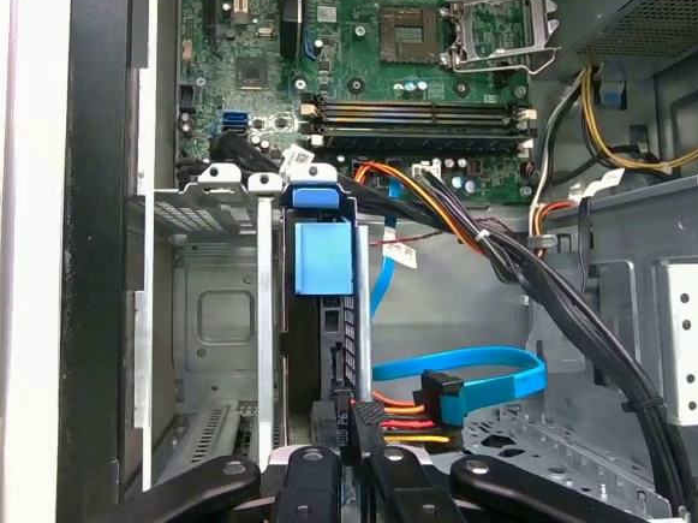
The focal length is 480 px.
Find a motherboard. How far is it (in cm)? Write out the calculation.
Location: (318, 47)
Edge pixels: (180, 67), (527, 76)
Apparent size = √((527 - 180)² + (76 - 67)²) = 347 px
Physical size ≈ 24.1 cm
Distance from the camera = focal length · physical size / apparent size = 480 · 24.1 / 347 = 33.3 cm
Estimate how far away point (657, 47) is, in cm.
30.6
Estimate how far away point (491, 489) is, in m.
0.102
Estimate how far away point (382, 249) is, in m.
0.270
